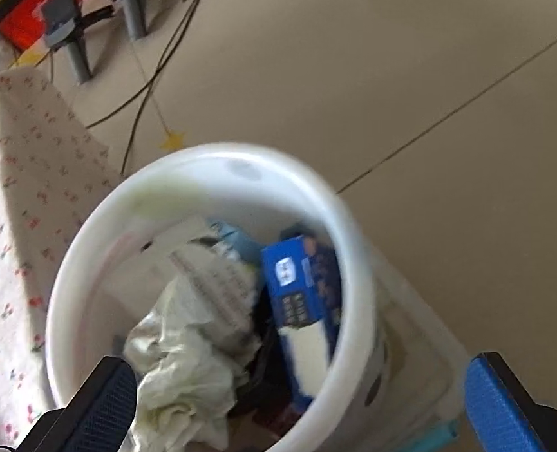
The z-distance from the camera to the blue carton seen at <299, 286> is 226 mm.
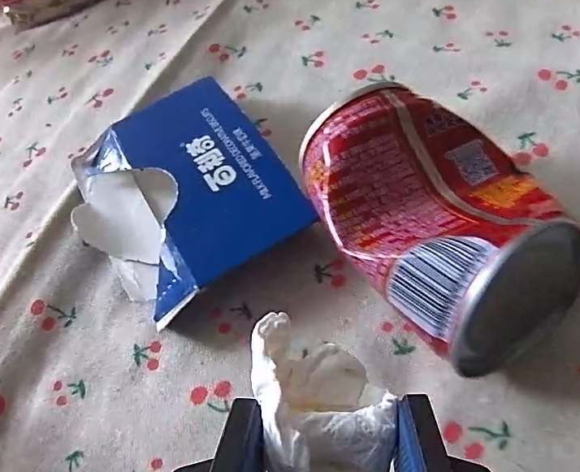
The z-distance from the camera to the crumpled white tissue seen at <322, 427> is 104 mm.
